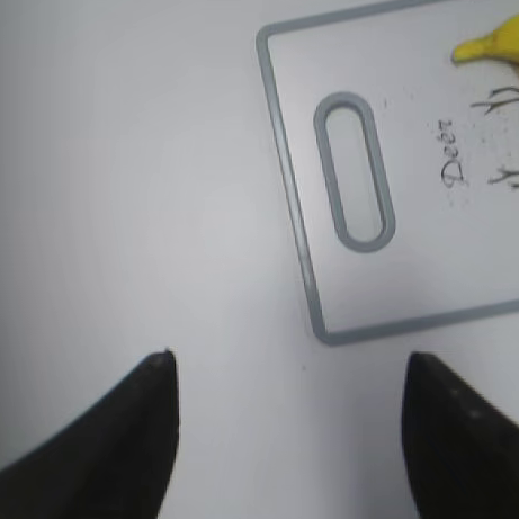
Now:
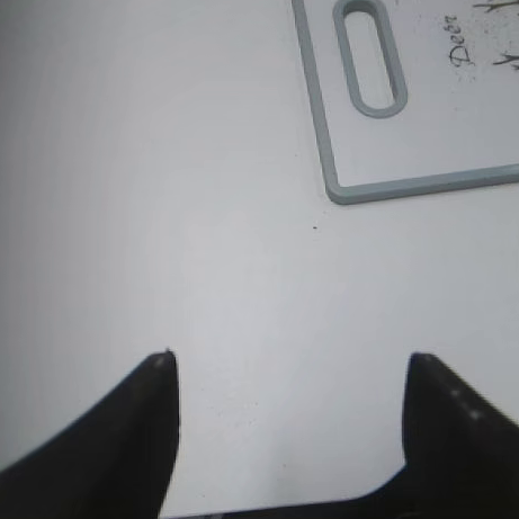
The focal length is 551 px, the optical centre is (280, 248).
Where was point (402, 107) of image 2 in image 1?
[389, 239]
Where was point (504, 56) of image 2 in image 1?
[501, 172]
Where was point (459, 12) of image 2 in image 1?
[455, 115]
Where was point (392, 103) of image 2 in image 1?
[379, 231]
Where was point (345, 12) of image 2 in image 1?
[327, 112]
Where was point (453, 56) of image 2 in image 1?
[445, 174]
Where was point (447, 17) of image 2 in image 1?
[441, 122]
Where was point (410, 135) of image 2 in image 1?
[397, 271]
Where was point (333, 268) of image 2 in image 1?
[322, 412]
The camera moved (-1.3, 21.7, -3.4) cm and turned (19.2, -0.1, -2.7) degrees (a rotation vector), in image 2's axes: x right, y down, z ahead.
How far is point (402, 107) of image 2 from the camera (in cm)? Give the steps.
Match in image 1: (389, 239)
Lens distortion: small
With the camera's turn undone = (389, 239) rotated by (-19.2, 0.1, 2.7) degrees = (392, 435)
Disparity in y = 435 - 107 = 328 px
Pixels from centre = 435 - 248 = 187 px
Depth = (focal length * move down - pixels from centre * move ahead) / disparity = (551 * 21.7 - 187 * (-3.4)) / 328 = (11956.7 - (-635.8)) / 328 = 12592.5 / 328 = 38.4 cm
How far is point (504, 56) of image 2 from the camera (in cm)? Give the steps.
Match in image 1: (501, 172)
Lens distortion: small
With the camera's turn undone = (501, 172) rotated by (-19.2, 0.1, 2.7) degrees = (504, 369)
Disparity in y = 369 - 56 = 313 px
Pixels from centre = 369 - 248 = 121 px
Depth = (focal length * move down - pixels from centre * move ahead) / disparity = (551 * 21.7 - 121 * (-3.4)) / 313 = (11956.7 - (-411.4)) / 313 = 12368.1 / 313 = 39.5 cm
